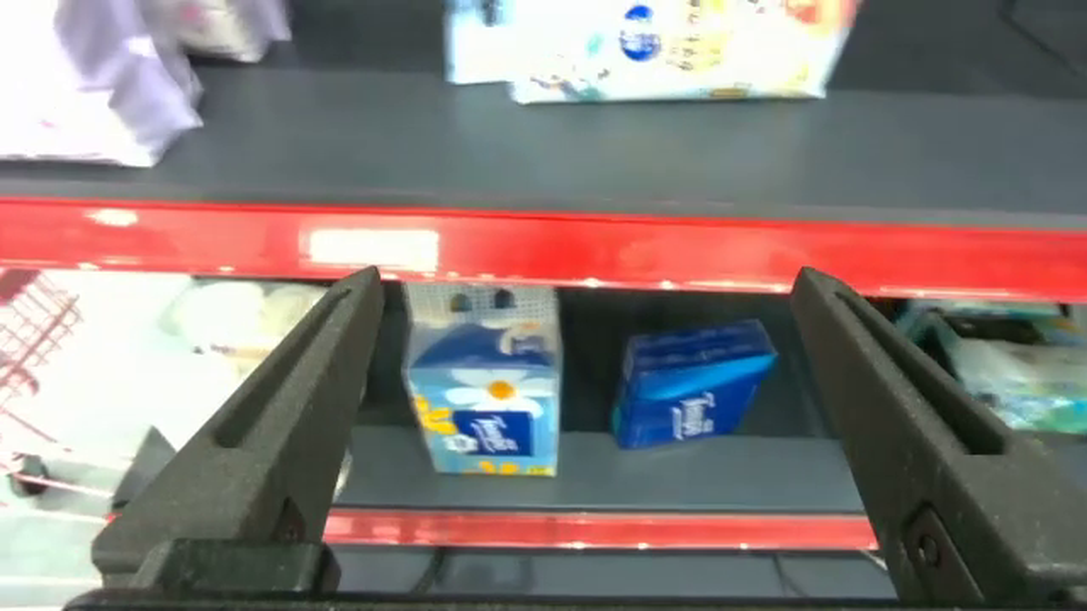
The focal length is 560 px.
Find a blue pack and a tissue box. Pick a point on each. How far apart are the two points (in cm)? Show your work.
Blue pack: at (690, 382), depth ≈ 56.0 cm
Tissue box: at (484, 399), depth ≈ 51.4 cm
Gap across the image ≈ 19.9 cm
Depth gap = 56.0 - 51.4 = 4.6 cm
Distance = √(gap across the image² + depth gap²) = √(19.9² + 4.6²) = 20.4 cm
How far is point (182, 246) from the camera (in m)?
0.305
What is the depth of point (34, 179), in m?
0.303
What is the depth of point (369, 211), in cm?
29.7
